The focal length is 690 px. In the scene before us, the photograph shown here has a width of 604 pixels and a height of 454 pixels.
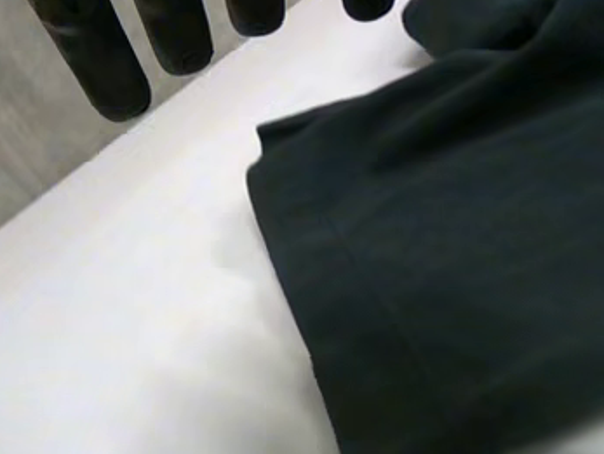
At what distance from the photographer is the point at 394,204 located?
282 millimetres

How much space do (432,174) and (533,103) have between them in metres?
0.052

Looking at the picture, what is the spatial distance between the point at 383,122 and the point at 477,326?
0.478 ft

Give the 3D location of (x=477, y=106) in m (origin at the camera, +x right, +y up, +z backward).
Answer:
(0.076, 0.052, -0.290)

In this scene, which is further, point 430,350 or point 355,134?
point 355,134

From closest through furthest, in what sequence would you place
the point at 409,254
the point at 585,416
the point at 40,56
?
the point at 585,416 < the point at 409,254 < the point at 40,56

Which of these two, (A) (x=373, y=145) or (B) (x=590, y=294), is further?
(A) (x=373, y=145)

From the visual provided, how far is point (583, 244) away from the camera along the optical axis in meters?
0.212

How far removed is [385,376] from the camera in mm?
210

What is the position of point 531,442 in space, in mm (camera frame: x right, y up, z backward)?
(60, -56, -171)

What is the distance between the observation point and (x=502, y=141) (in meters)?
0.276

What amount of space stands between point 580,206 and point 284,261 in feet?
0.413

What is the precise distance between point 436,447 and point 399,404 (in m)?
0.023

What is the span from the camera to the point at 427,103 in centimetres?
31.3

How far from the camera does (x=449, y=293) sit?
0.221 metres

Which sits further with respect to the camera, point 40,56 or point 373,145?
point 40,56

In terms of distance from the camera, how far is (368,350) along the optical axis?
0.224 m

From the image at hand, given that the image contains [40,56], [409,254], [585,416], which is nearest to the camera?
[585,416]

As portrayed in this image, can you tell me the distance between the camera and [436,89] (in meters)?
0.315

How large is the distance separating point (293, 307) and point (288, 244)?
0.148 ft

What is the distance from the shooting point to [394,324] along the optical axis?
226 mm

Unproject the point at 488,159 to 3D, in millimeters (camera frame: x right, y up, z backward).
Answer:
(75, 28, -272)
